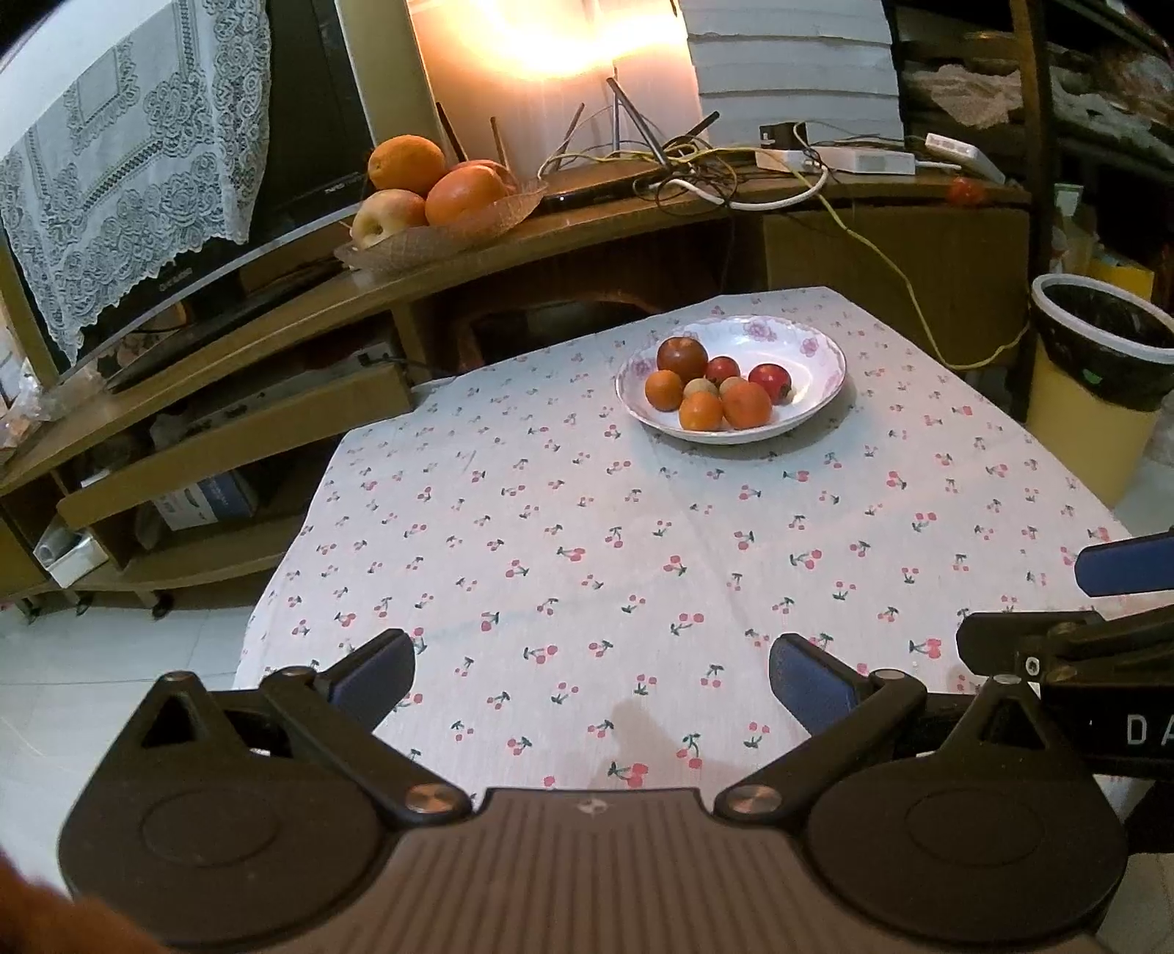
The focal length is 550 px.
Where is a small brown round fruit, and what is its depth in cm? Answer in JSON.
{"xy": [682, 356], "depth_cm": 41.5}
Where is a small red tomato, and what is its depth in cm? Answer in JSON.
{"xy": [776, 382], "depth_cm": 38.3}
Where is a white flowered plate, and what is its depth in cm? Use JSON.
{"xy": [752, 339], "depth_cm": 45.5}
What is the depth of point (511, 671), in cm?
28.0
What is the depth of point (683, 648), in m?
0.27
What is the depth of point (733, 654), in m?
0.26
